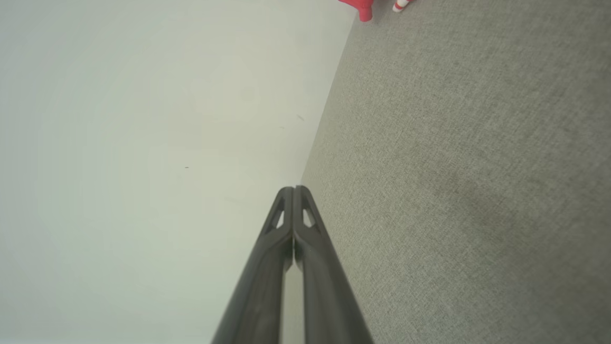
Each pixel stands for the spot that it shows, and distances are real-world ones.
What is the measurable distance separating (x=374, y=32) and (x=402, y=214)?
0.261 metres

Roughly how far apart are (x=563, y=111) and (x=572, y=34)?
3.8 centimetres

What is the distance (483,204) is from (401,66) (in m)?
0.173

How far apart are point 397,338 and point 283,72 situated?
1.693 ft

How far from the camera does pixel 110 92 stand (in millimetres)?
487

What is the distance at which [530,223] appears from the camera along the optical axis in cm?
12.2

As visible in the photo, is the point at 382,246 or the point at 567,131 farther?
the point at 382,246

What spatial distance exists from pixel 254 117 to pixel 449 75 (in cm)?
45.4

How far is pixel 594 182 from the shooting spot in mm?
102

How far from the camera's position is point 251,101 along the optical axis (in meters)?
0.570

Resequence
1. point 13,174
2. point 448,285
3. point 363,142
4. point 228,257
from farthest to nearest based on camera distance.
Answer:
point 228,257
point 13,174
point 363,142
point 448,285

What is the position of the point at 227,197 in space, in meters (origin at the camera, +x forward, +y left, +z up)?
(0.642, 0.193, -0.063)

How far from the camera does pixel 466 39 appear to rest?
184mm

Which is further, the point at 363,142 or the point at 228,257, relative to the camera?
the point at 228,257

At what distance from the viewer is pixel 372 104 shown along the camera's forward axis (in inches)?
12.38

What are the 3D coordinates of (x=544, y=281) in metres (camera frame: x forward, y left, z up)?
(0.111, -0.109, -0.050)

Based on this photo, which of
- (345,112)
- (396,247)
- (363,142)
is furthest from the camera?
(345,112)

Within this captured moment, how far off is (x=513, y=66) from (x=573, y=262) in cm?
10.6

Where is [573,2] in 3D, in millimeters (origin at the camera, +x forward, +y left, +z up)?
(121, -129, 82)

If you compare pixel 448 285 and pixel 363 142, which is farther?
pixel 363 142

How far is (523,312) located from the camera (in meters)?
0.116

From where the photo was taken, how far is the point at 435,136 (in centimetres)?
19.4

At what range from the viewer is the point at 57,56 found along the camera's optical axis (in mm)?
442
